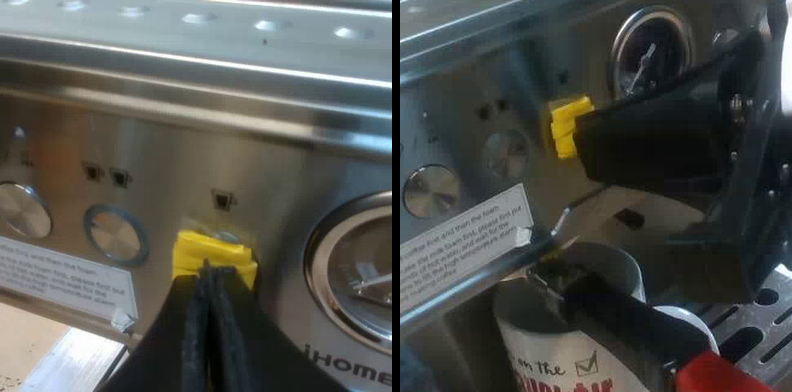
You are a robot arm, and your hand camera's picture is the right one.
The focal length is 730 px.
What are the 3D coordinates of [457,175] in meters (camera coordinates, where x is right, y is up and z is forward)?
(-0.047, 0.007, 0.259)

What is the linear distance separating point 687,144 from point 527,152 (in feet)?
0.20

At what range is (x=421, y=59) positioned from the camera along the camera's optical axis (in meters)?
0.24

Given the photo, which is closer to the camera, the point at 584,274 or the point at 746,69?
the point at 746,69

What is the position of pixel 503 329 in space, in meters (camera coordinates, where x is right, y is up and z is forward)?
(-0.048, -0.070, 0.389)

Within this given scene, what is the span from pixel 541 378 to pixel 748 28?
0.676 ft

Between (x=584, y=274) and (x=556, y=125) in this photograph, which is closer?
(x=556, y=125)

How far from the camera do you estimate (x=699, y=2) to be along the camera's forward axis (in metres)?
0.30

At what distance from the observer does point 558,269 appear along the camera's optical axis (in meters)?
0.33

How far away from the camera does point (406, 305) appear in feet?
0.87

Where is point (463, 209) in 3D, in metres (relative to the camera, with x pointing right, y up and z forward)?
(-0.046, -0.005, 0.265)

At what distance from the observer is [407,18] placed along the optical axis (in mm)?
245

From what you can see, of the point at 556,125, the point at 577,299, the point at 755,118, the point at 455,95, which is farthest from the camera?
the point at 577,299

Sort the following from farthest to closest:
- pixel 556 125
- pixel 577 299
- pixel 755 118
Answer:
pixel 577 299 > pixel 556 125 > pixel 755 118

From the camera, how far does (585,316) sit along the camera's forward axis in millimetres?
310

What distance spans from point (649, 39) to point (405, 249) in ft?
0.41

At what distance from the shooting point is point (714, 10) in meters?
0.31

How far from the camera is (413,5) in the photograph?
25.1 centimetres

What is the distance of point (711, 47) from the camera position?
317mm

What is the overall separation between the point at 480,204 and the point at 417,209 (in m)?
0.02

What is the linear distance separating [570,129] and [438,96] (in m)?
0.05

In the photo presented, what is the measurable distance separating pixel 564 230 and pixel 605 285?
35 millimetres

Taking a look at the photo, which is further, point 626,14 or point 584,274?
point 584,274
